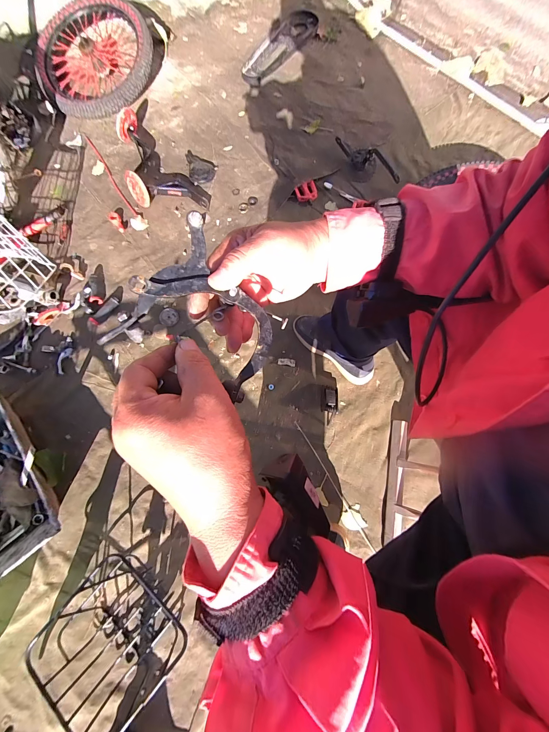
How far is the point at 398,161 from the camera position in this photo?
1026 millimetres

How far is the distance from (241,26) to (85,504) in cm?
203.3

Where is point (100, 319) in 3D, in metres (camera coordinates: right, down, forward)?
(-0.535, -0.142, 0.848)

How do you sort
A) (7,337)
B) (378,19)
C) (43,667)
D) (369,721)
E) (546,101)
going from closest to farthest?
(369,721) → (43,667) → (7,337) → (546,101) → (378,19)

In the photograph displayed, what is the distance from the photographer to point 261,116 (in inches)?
43.98

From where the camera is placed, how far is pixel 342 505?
0.712 m

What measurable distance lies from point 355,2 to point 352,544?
213.1 cm

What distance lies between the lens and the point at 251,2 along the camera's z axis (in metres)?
1.347

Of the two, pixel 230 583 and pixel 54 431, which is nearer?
pixel 230 583

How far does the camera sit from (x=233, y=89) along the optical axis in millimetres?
1172

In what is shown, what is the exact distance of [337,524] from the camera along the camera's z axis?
2.232 ft

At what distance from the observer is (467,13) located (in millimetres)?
1051

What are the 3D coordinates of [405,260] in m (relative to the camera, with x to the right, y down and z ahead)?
(0.126, -0.101, 0.265)

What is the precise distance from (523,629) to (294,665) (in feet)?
0.398

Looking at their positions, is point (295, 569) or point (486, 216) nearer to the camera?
point (295, 569)

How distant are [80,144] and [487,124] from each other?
60.73 inches

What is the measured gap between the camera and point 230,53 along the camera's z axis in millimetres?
1245

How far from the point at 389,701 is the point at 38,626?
0.890 meters

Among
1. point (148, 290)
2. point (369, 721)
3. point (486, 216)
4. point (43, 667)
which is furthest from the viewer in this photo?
point (43, 667)

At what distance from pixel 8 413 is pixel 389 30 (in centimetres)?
200.6

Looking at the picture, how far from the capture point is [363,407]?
77.3 centimetres

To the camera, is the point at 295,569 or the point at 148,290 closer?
the point at 295,569

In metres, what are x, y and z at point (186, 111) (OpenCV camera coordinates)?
(-0.364, -1.054, 1.141)
